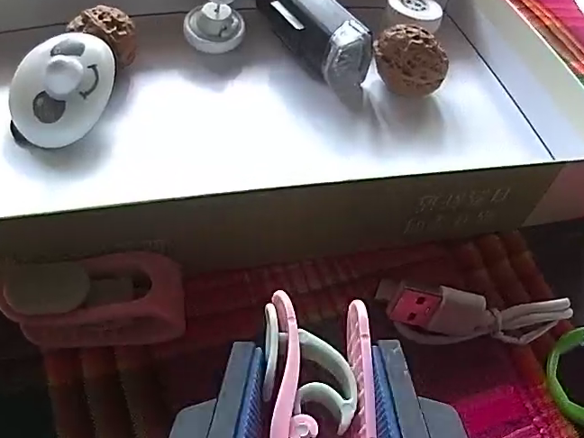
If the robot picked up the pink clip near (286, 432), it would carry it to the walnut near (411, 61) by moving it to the right in the frame.
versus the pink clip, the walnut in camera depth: farther
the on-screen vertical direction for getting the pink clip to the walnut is up
